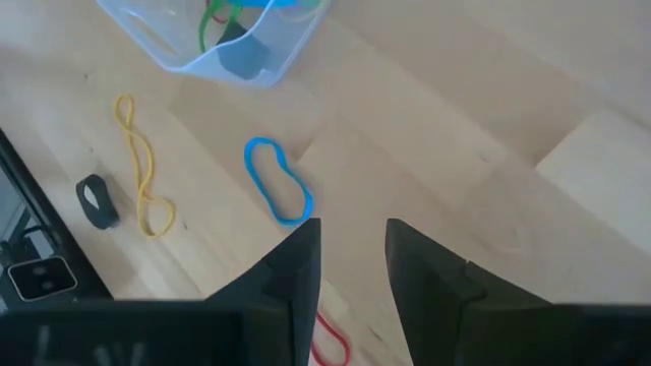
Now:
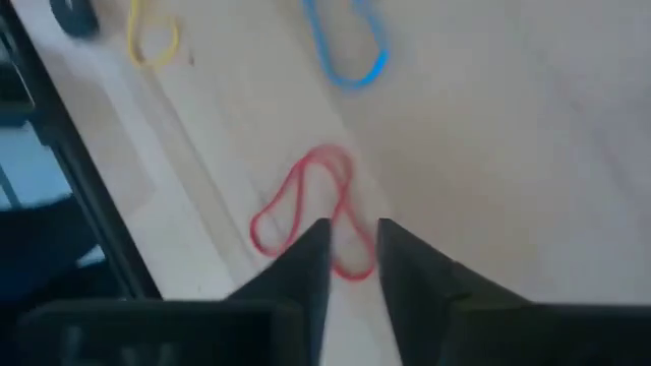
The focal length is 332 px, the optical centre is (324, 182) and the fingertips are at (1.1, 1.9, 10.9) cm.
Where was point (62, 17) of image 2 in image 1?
[92, 218]
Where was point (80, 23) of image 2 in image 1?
[105, 218]
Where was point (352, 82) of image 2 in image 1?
[293, 220]
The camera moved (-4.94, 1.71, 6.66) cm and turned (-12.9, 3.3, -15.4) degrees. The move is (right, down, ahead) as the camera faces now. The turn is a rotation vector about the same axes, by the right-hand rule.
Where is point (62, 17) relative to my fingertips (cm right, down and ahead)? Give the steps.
Same point in image 1: (92, 218)
Lens distortion: small
With the camera's turn undone = (92, 218) rotated by (12.9, -3.3, 15.4) degrees = (66, 74)
Shift in y = 74 - 17 = 57 px
Pixels from centre = 74 - 182 = -108 px
Depth = (focal length · move down - pixels from centre · move ahead) / shift = (332 · 1.71 - (-108) · 6.66) / 57 = (567.72 - (-719.28)) / 57 = 1287 / 57 = 22.6 cm
Right of the camera ≈ -18.1 cm
Down from the camera ≈ -11.4 cm
From the fingertips = (right, down, depth) - fingertips = (-18.1, -11.4, 22.6) - (1.1, 1.9, 10.9) = (-19.2, -13.3, 11.7) cm
Would the fingertips close on that exact spot? no
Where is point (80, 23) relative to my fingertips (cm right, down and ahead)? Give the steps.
Same point in image 1: (105, 218)
Lens distortion: small
With the camera's turn undone = (105, 218) rotated by (12.9, -3.3, 15.4) degrees = (80, 78)
Shift in y = 78 - 23 = 55 px
Pixels from centre = 78 - 182 = -104 px
Depth = (focal length · move down - pixels from centre · move ahead) / shift = (332 · 1.71 - (-104) · 6.66) / 55 = (567.72 - (-692.64)) / 55 = 1260.36 / 55 = 22.9 cm
Right of the camera ≈ -17.0 cm
Down from the camera ≈ -11.1 cm
From the fingertips = (right, down, depth) - fingertips = (-17.0, -11.1, 22.9) - (1.1, 1.9, 10.9) = (-18.1, -13.0, 12.0) cm
Would the fingertips close on that exact spot? no
